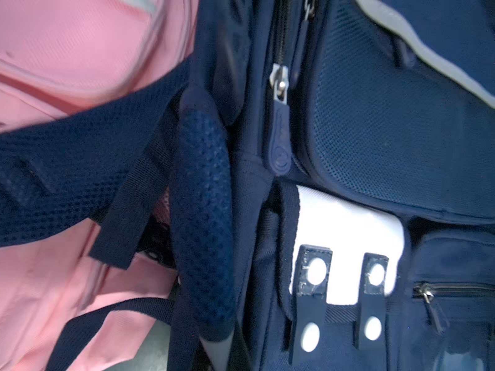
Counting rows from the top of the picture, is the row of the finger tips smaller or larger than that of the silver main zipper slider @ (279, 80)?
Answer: larger
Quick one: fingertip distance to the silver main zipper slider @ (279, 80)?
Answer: 97 mm
